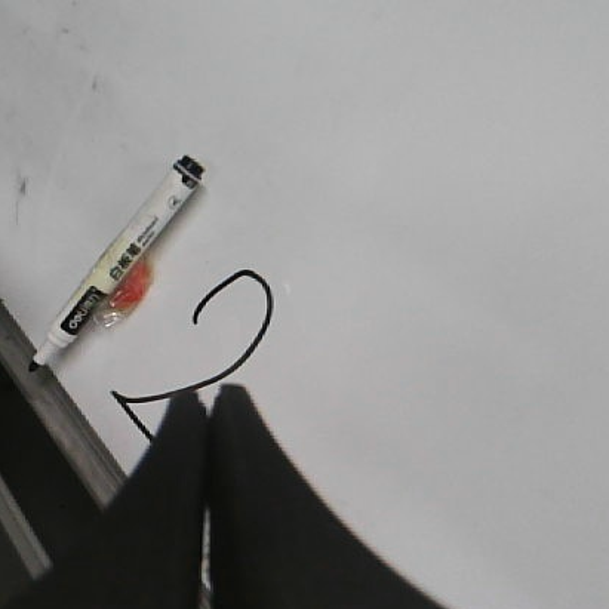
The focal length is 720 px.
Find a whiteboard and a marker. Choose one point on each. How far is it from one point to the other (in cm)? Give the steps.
Whiteboard: pixel (426, 98), depth ≈ 31.7 cm
Marker: pixel (182, 180), depth ≈ 35.4 cm
Gap in the image plane ≈ 11.2 cm
Depth gap = 35.4 − 31.7 = 3.7 cm
Straight-line distance = √(gap in the image plane² + depth gap²) = √(11.2² + 3.7²) = 11.8 cm
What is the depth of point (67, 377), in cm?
38.7
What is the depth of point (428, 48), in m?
0.322
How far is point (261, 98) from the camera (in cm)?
36.5
